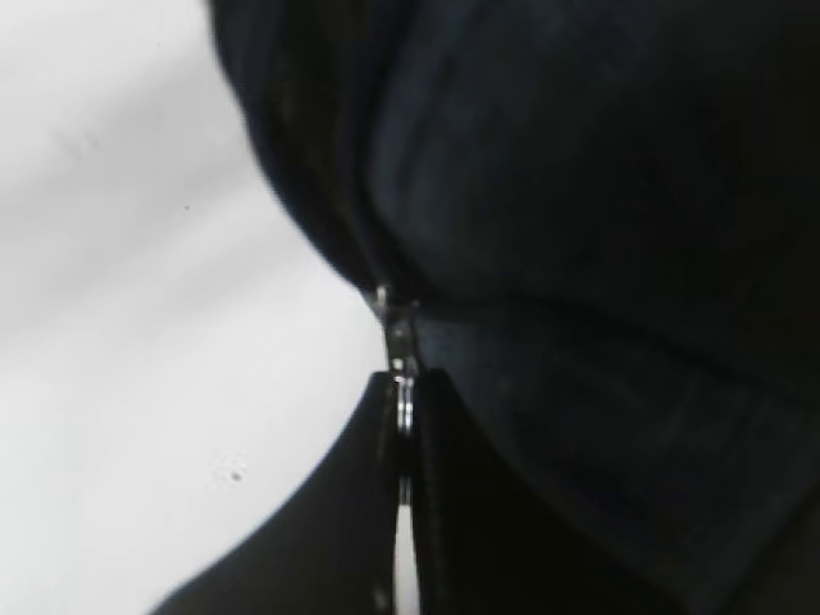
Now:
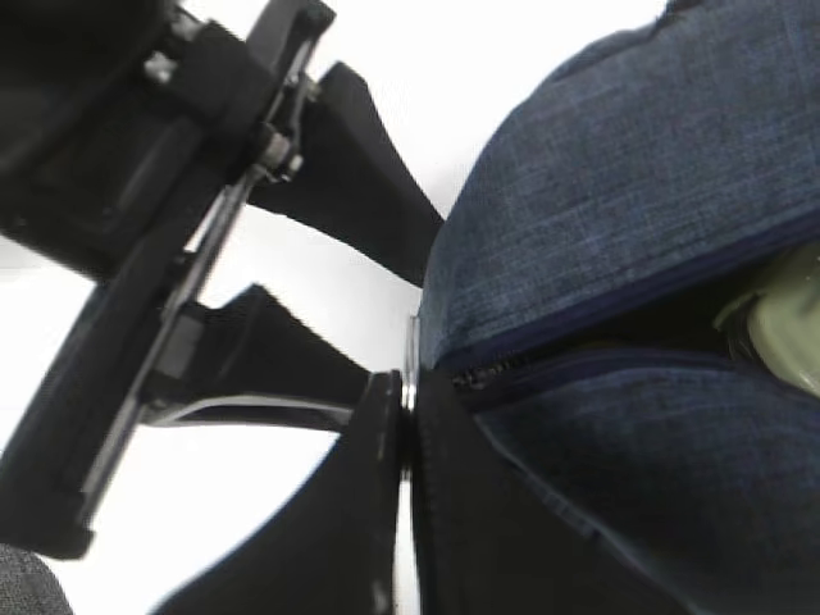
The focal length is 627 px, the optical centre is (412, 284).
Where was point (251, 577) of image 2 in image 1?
on the gripper
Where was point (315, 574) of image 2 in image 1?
on the gripper
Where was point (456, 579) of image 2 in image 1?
on the gripper
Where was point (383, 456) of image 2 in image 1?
on the gripper
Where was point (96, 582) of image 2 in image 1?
out of view
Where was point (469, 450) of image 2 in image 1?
on the gripper
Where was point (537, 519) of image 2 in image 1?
on the gripper
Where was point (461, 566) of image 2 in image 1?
on the gripper
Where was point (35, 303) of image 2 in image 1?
out of view
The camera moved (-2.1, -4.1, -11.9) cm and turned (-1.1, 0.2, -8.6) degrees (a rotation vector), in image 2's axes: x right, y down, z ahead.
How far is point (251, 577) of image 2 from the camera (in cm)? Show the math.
Same point in image 1: it moves with the camera, so can't triangulate
Depth by eye ≈ 6.1 cm
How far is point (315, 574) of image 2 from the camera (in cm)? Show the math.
Same point in image 1: it moves with the camera, so can't triangulate
Depth by eye ≈ 6.2 cm
